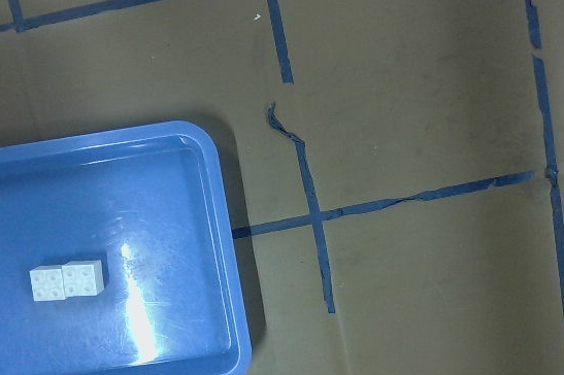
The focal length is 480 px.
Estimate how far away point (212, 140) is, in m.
0.471
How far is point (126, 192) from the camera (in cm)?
48.0
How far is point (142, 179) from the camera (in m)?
0.477
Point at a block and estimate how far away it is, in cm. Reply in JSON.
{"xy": [45, 277], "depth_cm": 47.4}
